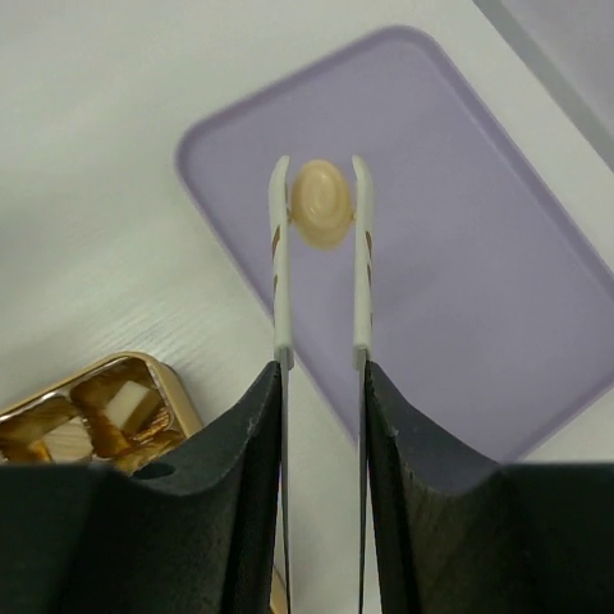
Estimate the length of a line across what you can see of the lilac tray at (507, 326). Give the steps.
Physical size: about 31.5 cm
Edges: (280, 80), (548, 434)
Size in pixels = sqrt((548 - 280)^2 + (434 - 80)^2) = 444 px
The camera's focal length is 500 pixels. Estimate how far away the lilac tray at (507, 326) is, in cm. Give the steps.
Depth = focal length * physical size / size in pixels = 500 * 31.5 / 444 = 35.5 cm
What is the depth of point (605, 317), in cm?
35.7
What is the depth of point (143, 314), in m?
0.324
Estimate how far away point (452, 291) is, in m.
0.348
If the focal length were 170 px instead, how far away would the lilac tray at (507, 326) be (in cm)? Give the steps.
Depth = focal length * physical size / size in pixels = 170 * 31.5 / 444 = 12.1 cm
